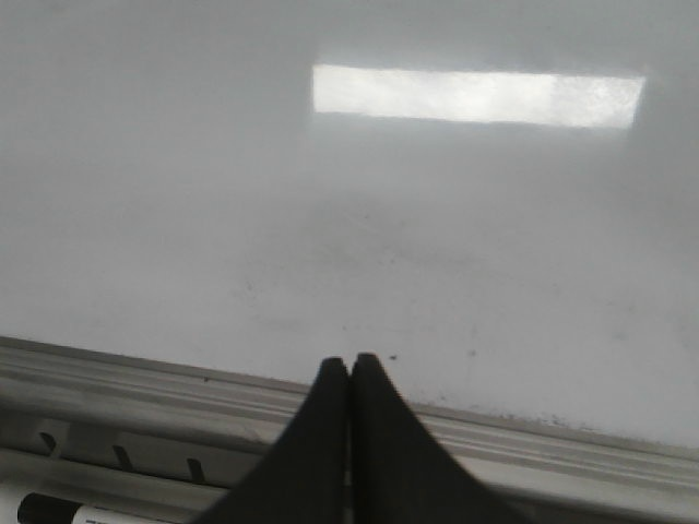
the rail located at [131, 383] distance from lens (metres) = 0.17
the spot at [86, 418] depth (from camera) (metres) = 0.17
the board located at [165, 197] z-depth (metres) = 0.19
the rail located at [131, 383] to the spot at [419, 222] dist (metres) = 0.11
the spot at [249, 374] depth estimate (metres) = 0.17
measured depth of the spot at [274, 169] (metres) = 0.19
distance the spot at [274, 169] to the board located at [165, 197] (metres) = 0.04
